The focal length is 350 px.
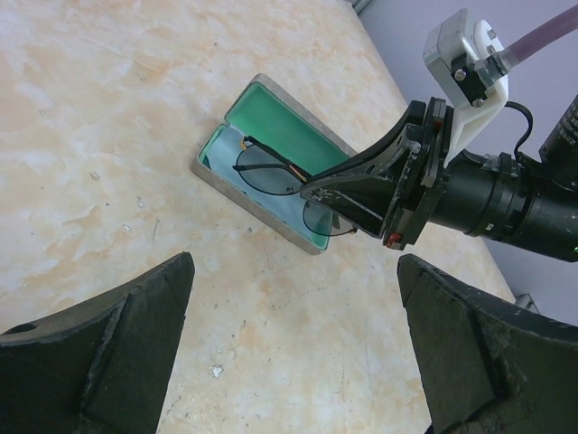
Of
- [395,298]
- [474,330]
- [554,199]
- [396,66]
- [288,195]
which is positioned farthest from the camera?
[396,66]

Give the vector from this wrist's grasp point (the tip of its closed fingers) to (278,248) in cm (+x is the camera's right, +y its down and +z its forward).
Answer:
(-1.6, 1.1, 20.4)

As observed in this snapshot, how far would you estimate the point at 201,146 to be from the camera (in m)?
0.348

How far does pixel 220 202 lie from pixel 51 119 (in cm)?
14.8

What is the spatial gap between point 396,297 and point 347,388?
143 mm

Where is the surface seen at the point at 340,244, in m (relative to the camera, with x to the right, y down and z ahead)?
(0.056, 0.032, 0.414)

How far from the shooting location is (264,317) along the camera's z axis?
1.020ft

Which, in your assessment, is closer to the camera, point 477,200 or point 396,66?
point 477,200

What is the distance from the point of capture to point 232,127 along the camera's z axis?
1.166 ft

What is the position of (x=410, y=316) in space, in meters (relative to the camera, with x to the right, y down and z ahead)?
(0.045, 0.038, 0.134)

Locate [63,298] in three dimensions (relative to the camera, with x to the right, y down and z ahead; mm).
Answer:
(-149, 52, 226)

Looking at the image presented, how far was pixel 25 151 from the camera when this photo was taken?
248 mm

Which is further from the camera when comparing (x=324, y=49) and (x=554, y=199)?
(x=324, y=49)

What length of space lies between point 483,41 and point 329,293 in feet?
0.860

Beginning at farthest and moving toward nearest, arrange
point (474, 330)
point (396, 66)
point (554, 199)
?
point (396, 66), point (554, 199), point (474, 330)

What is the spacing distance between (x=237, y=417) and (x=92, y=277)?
147 millimetres

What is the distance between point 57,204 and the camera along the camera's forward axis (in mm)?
246

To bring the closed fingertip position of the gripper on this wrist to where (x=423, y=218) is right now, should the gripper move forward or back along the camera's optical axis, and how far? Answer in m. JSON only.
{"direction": "forward", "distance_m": 0.093}

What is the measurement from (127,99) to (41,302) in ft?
0.617

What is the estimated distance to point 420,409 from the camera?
38.1 centimetres

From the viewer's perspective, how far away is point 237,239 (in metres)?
0.327

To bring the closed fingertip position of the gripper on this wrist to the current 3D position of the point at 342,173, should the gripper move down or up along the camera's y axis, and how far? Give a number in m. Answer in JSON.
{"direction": "up", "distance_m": 0.054}

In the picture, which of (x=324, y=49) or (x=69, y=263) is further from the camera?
(x=324, y=49)

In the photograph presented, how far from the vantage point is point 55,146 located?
0.262 m

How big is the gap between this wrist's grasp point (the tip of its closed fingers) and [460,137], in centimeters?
13.1

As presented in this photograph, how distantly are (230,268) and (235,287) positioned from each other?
0.054 feet

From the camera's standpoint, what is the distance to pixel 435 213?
24.7cm
